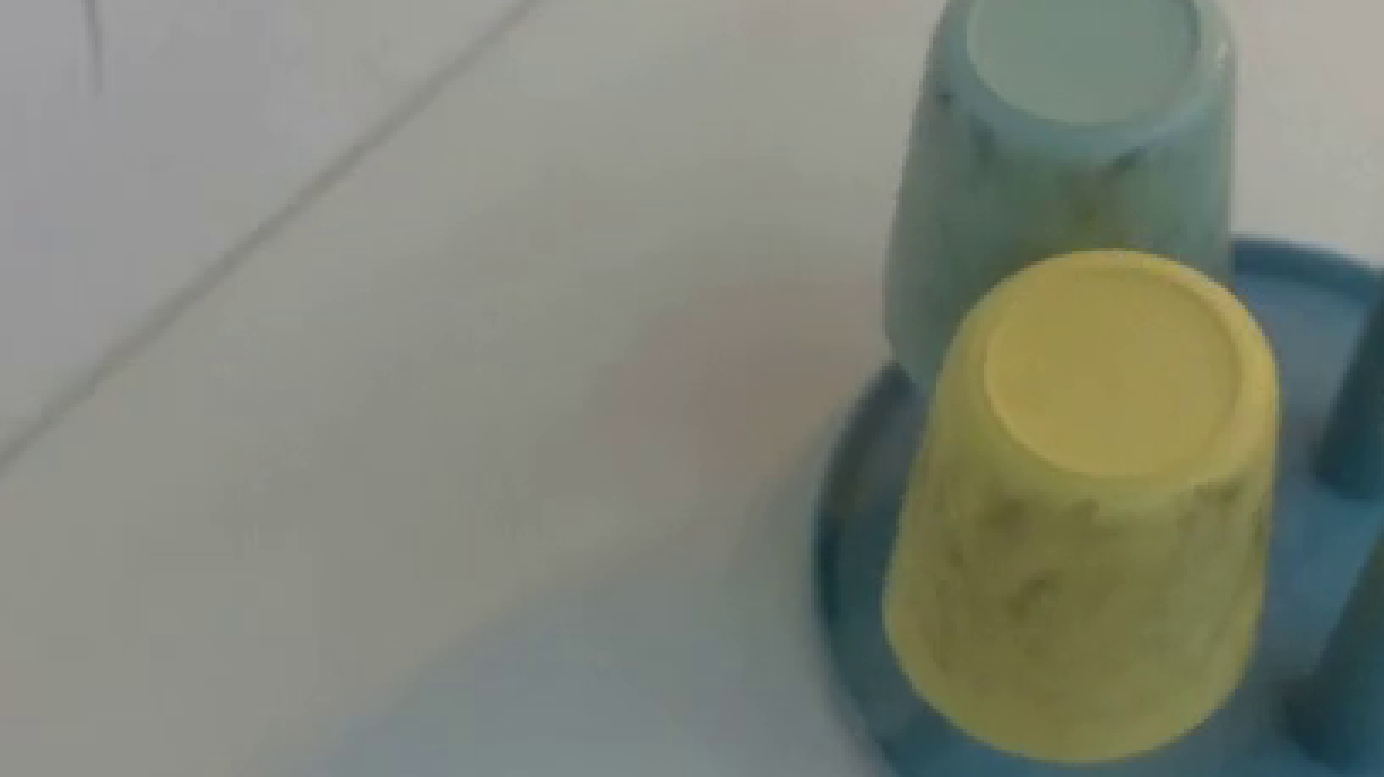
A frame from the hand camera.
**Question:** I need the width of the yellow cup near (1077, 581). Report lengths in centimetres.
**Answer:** Close to 6.7 centimetres.

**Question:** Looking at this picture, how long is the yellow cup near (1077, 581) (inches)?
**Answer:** 4.0 inches or so.

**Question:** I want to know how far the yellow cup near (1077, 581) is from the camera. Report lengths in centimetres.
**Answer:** 37.0 centimetres from the camera.

